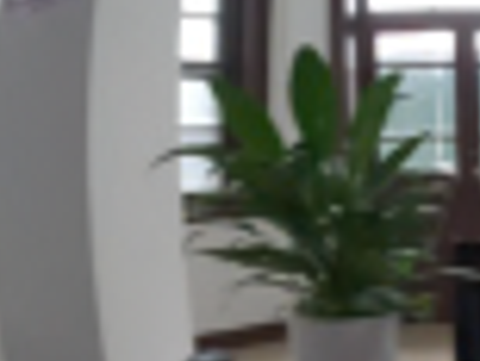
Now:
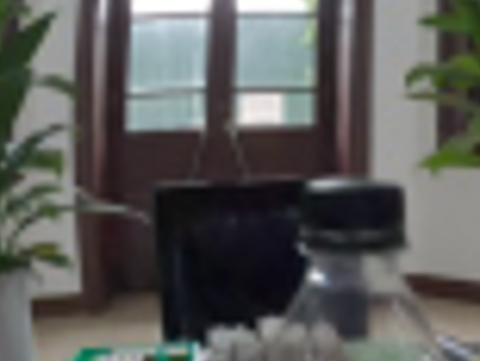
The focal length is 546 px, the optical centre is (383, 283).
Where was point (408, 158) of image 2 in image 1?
out of view
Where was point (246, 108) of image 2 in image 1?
out of view
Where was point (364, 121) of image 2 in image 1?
out of view
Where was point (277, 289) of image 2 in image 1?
out of view
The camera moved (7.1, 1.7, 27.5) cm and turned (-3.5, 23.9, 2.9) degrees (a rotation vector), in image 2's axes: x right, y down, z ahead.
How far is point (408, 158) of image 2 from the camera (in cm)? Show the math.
In image 1: out of view, so can't triangulate
Depth by eye ~ 340.1 cm
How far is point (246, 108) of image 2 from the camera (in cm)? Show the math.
In image 1: out of view, so can't triangulate
Depth by eye ~ 345.3 cm
